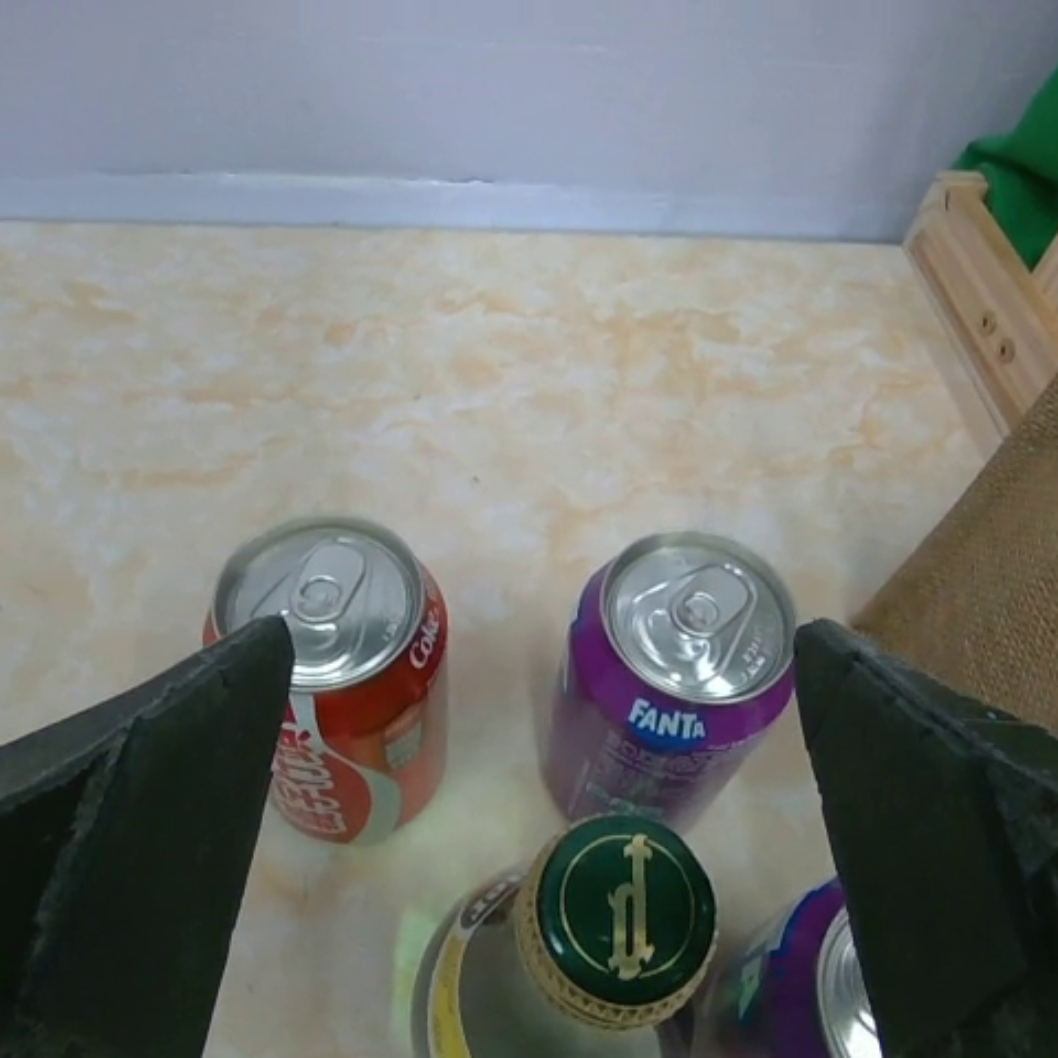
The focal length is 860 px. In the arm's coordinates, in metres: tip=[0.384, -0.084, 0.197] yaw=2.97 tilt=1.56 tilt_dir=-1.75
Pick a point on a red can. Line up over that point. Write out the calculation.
Red can: pixel (358, 765)
Where the gripper would land: (501, 923)
Error right in the picture ≈ -0.043 m
Error up in the picture ≈ 0.018 m
Picture right, in the arm's axes = (cos(yaw), sin(yaw)) = (cos(2.97), sin(2.97)) = (-0.985, 0.171)
Picture up, in the arm's axes = (-sin(yaw), cos(yaw)) = (-0.171, -0.985)
Move = error right × picture right + error up × picture up = -0.043 × (-0.985, 0.171) + 0.018 × (-0.171, -0.985) = (0.039, -0.025) m
Goal = tip + move = (0.384, -0.084) + (0.039, -0.025) = (0.423, -0.109) m
Length of the move = √(0.039² + (-0.025)²) = 0.046 m
Lined up to begin with (within 0.02 m)? 0.046 ≥ 0.02, so no
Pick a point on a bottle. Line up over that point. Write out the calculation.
Bottle: pixel (574, 957)
Where the gripper would land: (501, 923)
Error right in the picture ≈ 0.004 m
Error up in the picture ≈ -0.051 m
Picture right, in the arm's axes = (cos(yaw), sin(yaw)) = (cos(2.97), sin(2.97)) = (-0.985, 0.171)
Picture up, in the arm's axes = (-sin(yaw), cos(yaw)) = (-0.171, -0.985)
Move = error right × picture right + error up × picture up = 0.004 × (-0.985, 0.171) + (-0.051) × (-0.171, -0.985) = (0.005, 0.051) m
Goal = tip + move = (0.384, -0.084) + (0.005, 0.051) = (0.389, -0.033) m
Length of the move = √(0.005² + 0.051²) = 0.051 m
Lined up to begin with (within 0.02 m)? 0.051 ≥ 0.02, so no
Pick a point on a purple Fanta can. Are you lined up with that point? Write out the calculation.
Purple Fanta can: pixel (675, 671)
Where the gripper would land: (501, 923)
Error right in the picture ≈ 0.039 m
Error up in the picture ≈ 0.033 m
Picture right, in the arm's axes = (cos(yaw), sin(yaw)) = (cos(2.97), sin(2.97)) = (-0.985, 0.171)
Picture up, in the arm's axes = (-sin(yaw), cos(yaw)) = (-0.171, -0.985)
Move = error right × picture right + error up × picture up = 0.039 × (-0.985, 0.171) + 0.033 × (-0.171, -0.985) = (-0.044, -0.026) m
Goal = tip + move = (0.384, -0.084) + (-0.044, -0.026) = (0.340, -0.110) m
Length of the move = √((-0.044)² + (-0.026)²) = 0.051 m
Lined up (within 0.02 m)? 0.051 ≥ 0.02, so no
